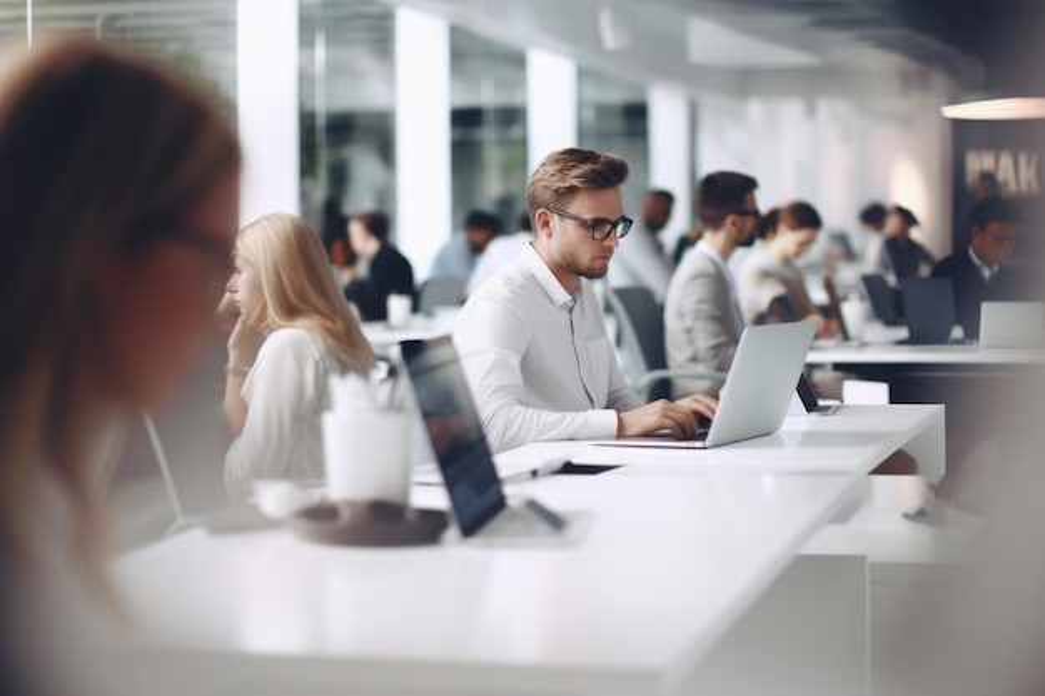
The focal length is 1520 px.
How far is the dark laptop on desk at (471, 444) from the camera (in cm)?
196.2
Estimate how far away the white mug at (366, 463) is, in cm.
191.3
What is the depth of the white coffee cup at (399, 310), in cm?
753.9
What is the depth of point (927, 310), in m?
6.24
